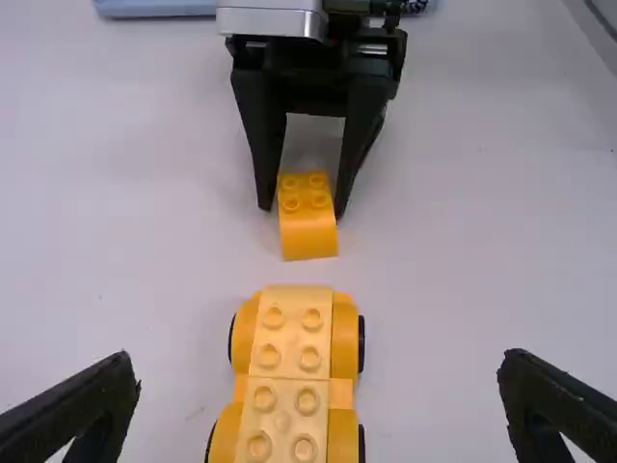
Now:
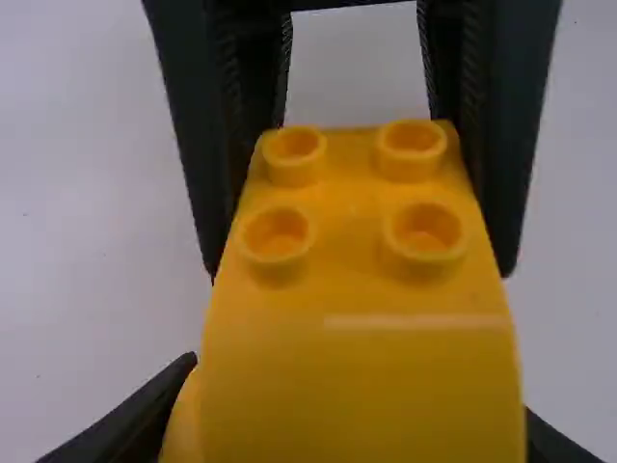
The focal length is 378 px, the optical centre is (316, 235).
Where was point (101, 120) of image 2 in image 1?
[147, 220]
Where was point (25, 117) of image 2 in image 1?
[94, 216]
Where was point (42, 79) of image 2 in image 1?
[103, 184]
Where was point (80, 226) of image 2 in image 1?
[139, 302]
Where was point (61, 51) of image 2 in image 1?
[114, 160]
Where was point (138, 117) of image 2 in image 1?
[173, 218]
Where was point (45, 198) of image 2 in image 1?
[114, 281]
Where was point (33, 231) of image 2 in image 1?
[108, 305]
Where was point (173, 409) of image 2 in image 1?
on the gripper
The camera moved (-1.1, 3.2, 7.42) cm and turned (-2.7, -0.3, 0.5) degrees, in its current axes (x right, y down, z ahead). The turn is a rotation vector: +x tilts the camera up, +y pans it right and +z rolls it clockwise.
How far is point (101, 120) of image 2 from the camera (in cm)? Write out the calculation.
In image 1: (147, 220)
Lens distortion: small
With the camera's turn undone = (147, 220) rotated by (2.7, 0.3, -0.5) degrees = (149, 204)
Shift in y = 204 − 120 = 84 px
Pixels from centre = 204 − 235 = -31 px
Depth = (focal length × move down − pixels from centre × move ahead) ÷ shift = (378 × 3.2 − (-31) × 7.42) ÷ 84 = (1209.6 − (-230.02)) ÷ 84 = 1439.62 ÷ 84 = 17.1 cm
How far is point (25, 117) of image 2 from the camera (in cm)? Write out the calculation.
In image 1: (94, 216)
Lens distortion: small
With the camera's turn undone = (94, 216) rotated by (2.7, 0.3, -0.5) degrees = (96, 200)
Shift in y = 200 − 117 = 83 px
Pixels from centre = 200 − 235 = -35 px
Depth = (focal length × move down − pixels from centre × move ahead) ÷ shift = (378 × 3.2 − (-35) × 7.42) ÷ 83 = (1209.6 − (-259.7)) ÷ 83 = 1469.3 ÷ 83 = 17.7 cm
